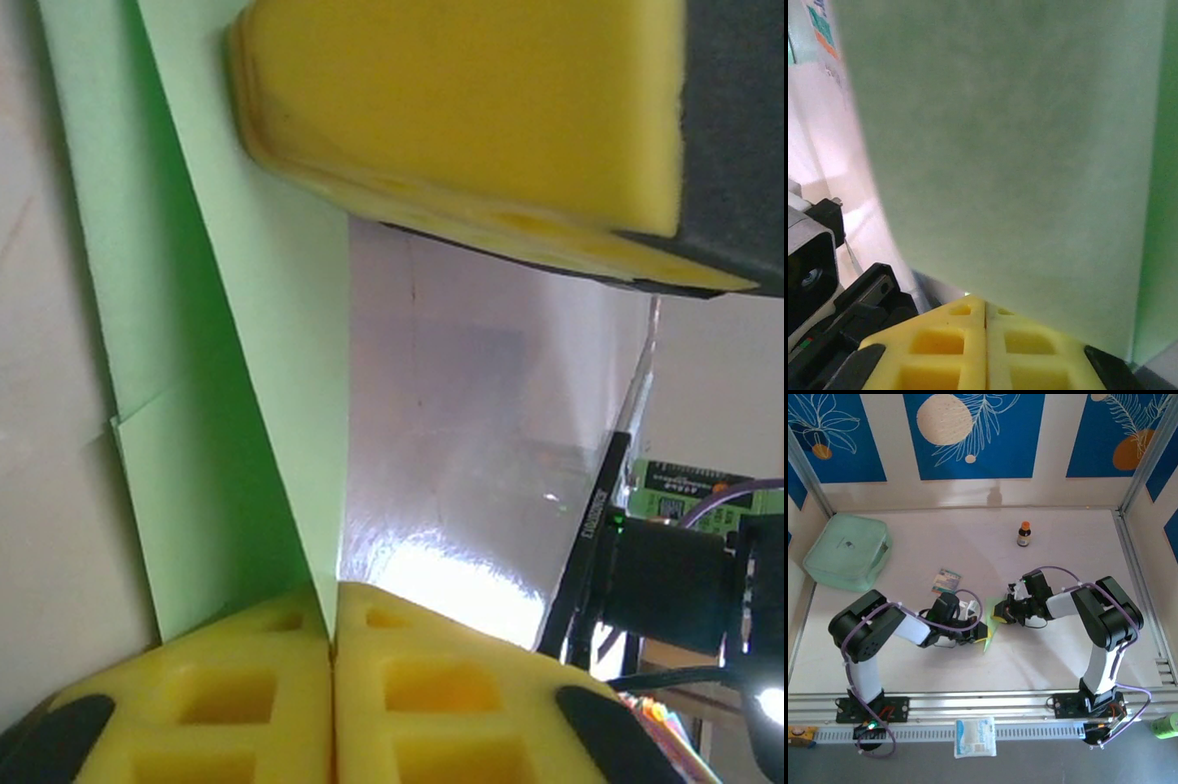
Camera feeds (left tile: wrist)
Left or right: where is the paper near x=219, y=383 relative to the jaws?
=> left
